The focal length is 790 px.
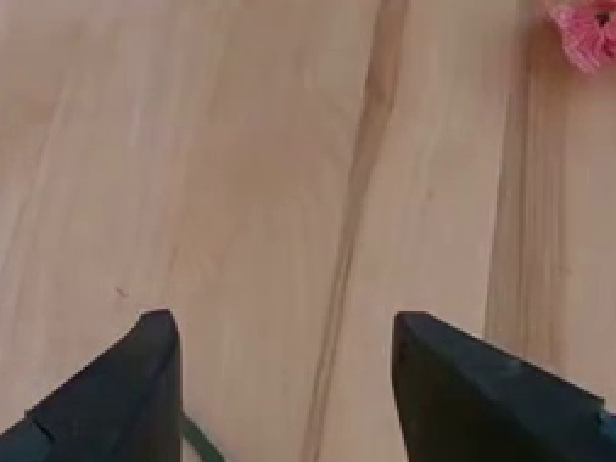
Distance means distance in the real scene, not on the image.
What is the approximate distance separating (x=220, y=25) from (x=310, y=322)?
4.04 inches

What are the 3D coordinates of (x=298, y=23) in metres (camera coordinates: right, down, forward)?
(-0.004, -0.070, 0.266)

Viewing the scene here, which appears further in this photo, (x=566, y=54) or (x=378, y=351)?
(x=566, y=54)

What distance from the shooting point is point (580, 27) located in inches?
10.83

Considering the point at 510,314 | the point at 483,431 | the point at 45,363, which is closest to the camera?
the point at 483,431

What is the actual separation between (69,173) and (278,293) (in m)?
0.073

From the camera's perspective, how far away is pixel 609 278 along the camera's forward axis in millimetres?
263

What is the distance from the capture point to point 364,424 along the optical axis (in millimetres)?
230

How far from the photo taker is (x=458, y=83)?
0.273 meters

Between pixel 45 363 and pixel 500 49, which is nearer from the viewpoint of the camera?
pixel 45 363

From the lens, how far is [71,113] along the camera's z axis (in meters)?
0.239

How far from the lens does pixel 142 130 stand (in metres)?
0.242

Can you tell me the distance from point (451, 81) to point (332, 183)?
0.189 feet

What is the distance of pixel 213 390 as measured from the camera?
223 mm

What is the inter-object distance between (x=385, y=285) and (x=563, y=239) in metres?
0.062

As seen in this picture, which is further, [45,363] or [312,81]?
[312,81]

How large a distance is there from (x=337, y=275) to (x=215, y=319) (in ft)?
0.130

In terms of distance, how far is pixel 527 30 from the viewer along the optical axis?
286 millimetres

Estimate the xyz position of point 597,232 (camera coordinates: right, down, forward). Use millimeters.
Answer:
(92, 0, 267)

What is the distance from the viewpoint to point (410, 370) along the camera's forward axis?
0.330ft

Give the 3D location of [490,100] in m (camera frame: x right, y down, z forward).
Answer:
(0.060, -0.044, 0.273)

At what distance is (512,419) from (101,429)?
0.038 metres

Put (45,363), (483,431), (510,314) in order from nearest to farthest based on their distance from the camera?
1. (483,431)
2. (45,363)
3. (510,314)
